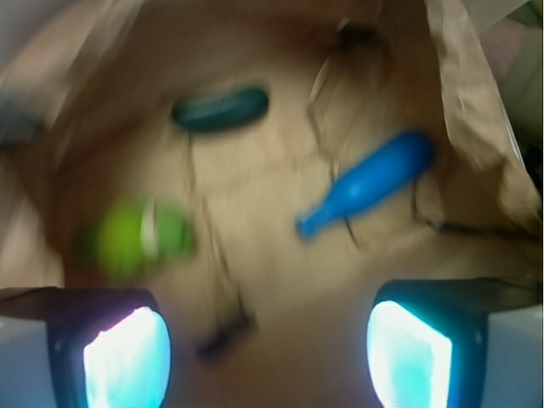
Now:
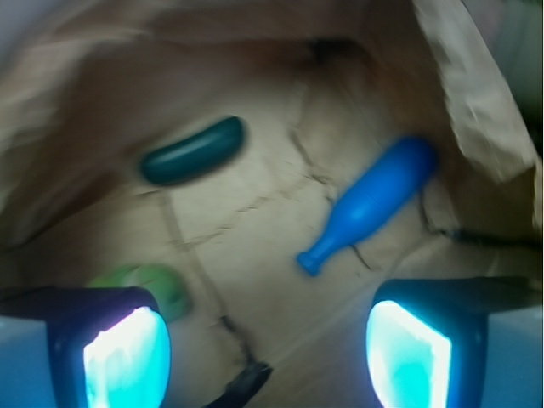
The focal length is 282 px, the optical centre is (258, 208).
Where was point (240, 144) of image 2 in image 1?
[261, 111]
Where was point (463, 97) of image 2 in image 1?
[455, 88]
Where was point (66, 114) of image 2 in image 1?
[117, 54]
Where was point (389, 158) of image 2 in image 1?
[391, 146]
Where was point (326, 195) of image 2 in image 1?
[330, 172]
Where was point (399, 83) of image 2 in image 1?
[411, 81]
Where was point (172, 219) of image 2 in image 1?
[189, 167]
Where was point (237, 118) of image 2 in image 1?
[263, 89]
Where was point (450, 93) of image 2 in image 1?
[444, 83]
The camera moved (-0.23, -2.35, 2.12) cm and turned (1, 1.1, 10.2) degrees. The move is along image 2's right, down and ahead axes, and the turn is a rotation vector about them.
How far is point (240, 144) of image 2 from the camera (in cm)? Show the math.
In image 1: (261, 111)
Lens distortion: small
Without the rotation = (261, 111) rotated by (-1, -1.1, -10.2) degrees = (239, 118)
Parallax in y = 118 - 144 = -26 px
Pixels from centre = 118 - 208 = -90 px
Depth = (focal length * move down - pixels from centre * move ahead) / parallax = (282 * (-2.35) - (-90) * 2.12) / (-26) = (-662.7 - (-190.8)) / (-26) = -471.9 / (-26) = 18.1 cm
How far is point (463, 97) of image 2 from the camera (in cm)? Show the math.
In image 1: (455, 88)
Lens distortion: too large to triangulate
Depth by eye ≈ 9.9 cm
